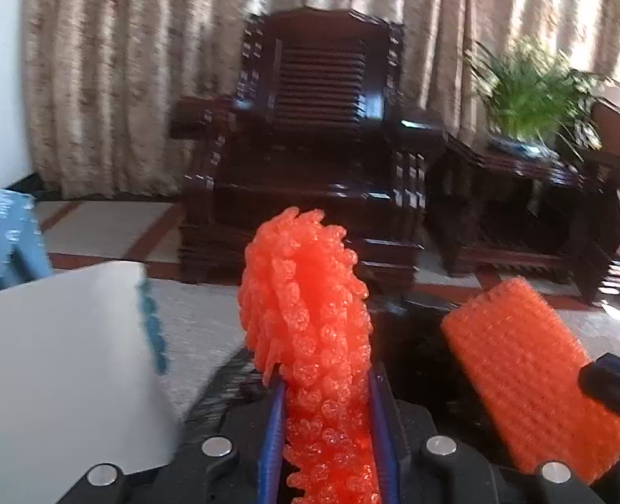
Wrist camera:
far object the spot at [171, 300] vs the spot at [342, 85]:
spot at [342, 85]
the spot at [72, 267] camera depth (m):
1.3
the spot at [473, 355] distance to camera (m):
0.2
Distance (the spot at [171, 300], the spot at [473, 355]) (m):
1.1
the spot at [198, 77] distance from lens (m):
1.7
